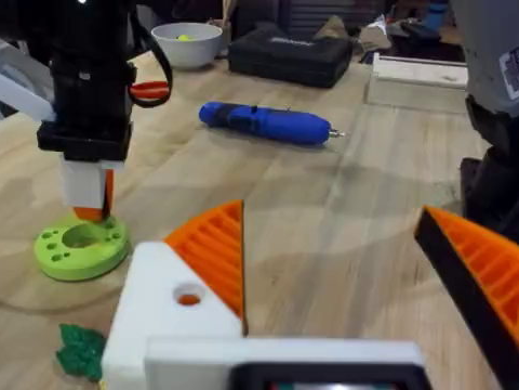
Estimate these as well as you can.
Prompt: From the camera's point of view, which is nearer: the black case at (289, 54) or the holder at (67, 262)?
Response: The holder

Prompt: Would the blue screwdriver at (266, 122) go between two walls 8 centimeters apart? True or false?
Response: True

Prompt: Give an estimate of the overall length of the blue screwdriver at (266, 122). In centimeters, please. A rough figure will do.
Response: 23 centimeters

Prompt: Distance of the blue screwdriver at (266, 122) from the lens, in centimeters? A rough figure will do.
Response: 58 centimeters

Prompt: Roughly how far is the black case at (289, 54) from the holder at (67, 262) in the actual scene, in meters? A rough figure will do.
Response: 0.59 meters

